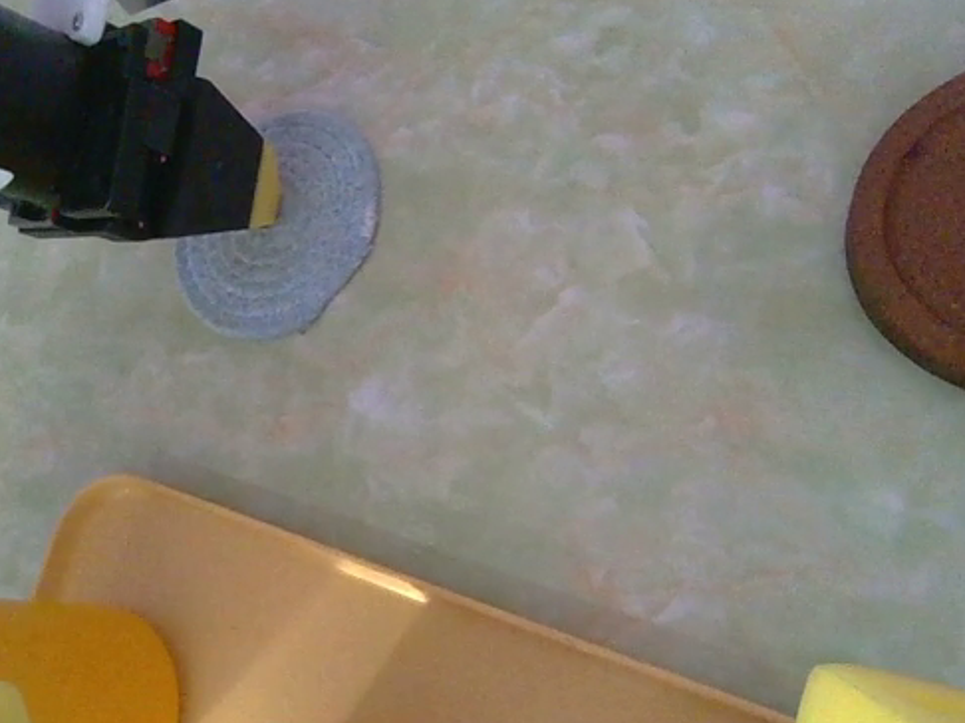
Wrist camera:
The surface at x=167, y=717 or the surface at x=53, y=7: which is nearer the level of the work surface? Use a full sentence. The one that's lower is the surface at x=167, y=717.
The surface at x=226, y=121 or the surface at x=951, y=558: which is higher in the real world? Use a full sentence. The one that's higher is the surface at x=226, y=121.
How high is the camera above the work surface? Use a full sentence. The camera is 26.2 cm above the work surface.
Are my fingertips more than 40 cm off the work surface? no
